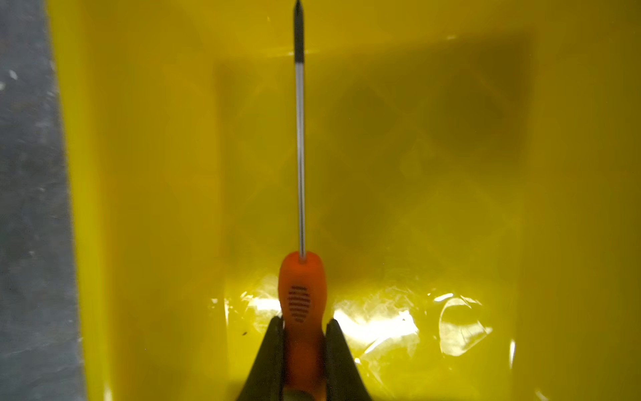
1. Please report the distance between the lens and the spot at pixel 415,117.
About 4.4 inches
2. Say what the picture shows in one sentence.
The picture shows a gripper holding an orange-handled screwdriver over a yellow plastic bin.
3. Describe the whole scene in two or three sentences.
A gripper with dark fingers holds a screwdriver by its orange handle, with the metal shaft pointing toward the top of the picture. Behind it is a yellow plastic bin with bright reflections on its shiny surface. A strip of grey floor or other surface shows along the left edge.
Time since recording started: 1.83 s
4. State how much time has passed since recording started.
1.83 s
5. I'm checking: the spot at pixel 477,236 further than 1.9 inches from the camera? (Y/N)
Y
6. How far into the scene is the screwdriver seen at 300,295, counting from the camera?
About 2.9 inches
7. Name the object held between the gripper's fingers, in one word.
Screwdriver
